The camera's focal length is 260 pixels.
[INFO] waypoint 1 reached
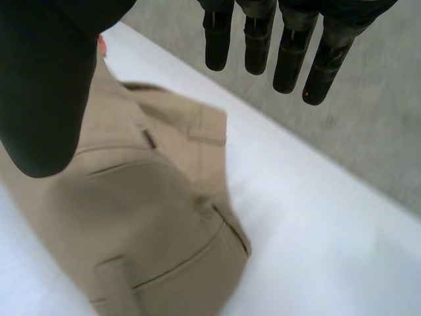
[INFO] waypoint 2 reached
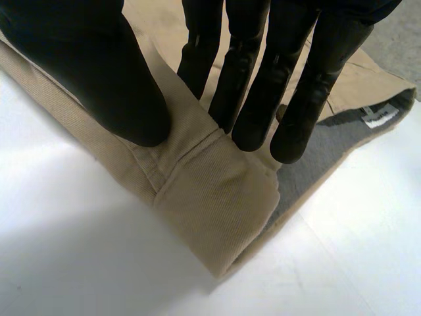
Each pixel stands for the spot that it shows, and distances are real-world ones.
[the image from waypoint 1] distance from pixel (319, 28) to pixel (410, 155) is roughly 32.7 centimeters
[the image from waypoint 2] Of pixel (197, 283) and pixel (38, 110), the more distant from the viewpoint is pixel (38, 110).
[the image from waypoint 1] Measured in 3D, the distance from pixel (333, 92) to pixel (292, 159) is 17.9 centimeters.
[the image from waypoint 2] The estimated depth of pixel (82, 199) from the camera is 11.1 centimeters.
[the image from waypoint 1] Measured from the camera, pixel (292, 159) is 55.1 centimeters away.
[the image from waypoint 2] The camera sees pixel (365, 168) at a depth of 23.2 centimeters.
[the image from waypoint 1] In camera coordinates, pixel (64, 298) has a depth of 17.6 centimeters.
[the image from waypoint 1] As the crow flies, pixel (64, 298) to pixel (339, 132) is 58.7 centimeters.
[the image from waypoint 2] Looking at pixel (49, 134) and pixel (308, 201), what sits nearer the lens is pixel (49, 134).
